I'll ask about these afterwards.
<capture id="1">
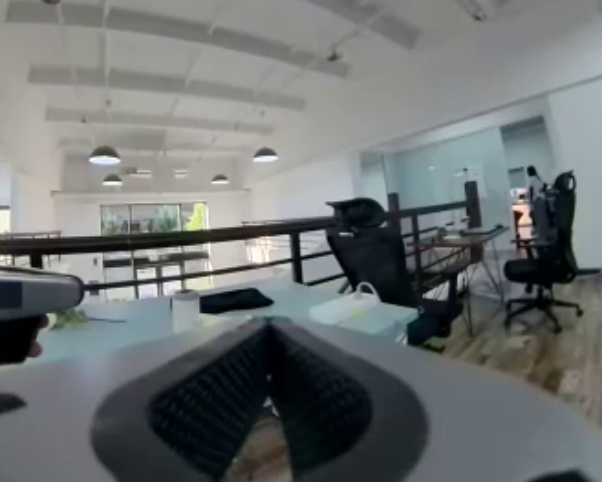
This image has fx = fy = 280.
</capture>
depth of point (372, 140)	4.74 metres
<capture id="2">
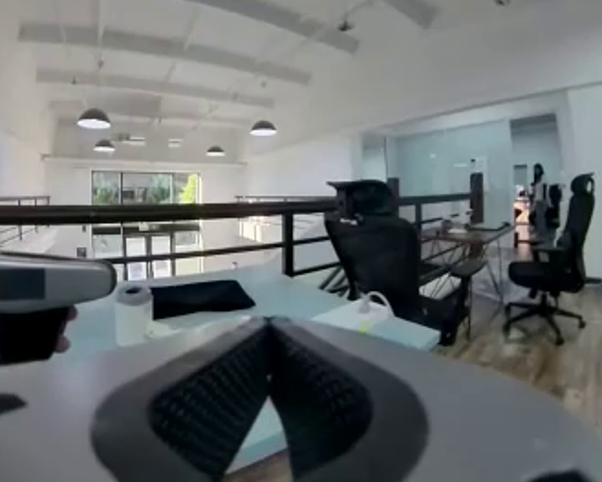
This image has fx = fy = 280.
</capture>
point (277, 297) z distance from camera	0.85 metres
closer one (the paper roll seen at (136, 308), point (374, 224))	the paper roll seen at (136, 308)
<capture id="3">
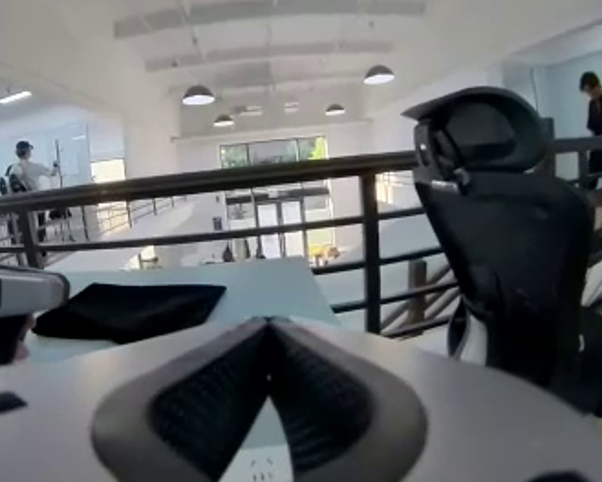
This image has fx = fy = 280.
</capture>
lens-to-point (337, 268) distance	1.11 metres
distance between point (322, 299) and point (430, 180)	0.34 metres
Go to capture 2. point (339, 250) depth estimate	1.38 metres
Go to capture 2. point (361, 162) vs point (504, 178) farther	point (361, 162)
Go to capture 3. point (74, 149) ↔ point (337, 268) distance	5.62 metres
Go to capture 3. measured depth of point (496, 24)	2.67 metres
